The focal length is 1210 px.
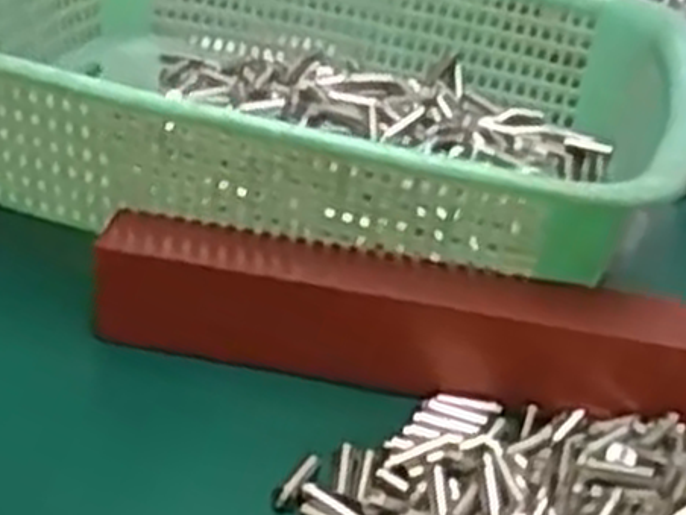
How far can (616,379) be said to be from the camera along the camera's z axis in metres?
0.384

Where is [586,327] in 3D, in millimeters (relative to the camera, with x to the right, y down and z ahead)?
(77, 22, 379)

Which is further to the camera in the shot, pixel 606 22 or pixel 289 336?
pixel 606 22

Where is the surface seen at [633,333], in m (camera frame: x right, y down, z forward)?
(0.092, 0.024, 0.380)

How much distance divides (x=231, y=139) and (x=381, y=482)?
0.388ft

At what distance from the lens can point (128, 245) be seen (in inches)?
15.59

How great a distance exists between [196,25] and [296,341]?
0.802ft

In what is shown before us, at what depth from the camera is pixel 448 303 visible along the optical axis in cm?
38.6

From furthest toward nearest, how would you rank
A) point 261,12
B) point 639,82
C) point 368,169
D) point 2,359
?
1. point 261,12
2. point 639,82
3. point 2,359
4. point 368,169

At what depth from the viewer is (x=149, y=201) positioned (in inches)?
16.47

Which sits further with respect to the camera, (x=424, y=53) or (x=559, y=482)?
(x=424, y=53)

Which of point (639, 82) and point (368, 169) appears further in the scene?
point (639, 82)

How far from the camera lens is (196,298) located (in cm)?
40.0

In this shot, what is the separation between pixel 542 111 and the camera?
1.871 ft

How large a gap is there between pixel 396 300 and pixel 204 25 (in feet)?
0.840

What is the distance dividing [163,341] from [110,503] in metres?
0.069

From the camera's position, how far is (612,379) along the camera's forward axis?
0.384m

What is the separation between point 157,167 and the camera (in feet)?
1.342

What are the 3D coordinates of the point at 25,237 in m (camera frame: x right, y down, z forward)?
(-0.115, -0.007, 0.447)

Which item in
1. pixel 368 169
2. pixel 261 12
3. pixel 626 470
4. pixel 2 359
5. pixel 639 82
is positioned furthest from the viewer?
pixel 261 12

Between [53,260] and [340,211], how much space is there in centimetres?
11.2

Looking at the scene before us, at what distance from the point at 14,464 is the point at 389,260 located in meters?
0.156

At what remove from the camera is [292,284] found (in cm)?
39.1
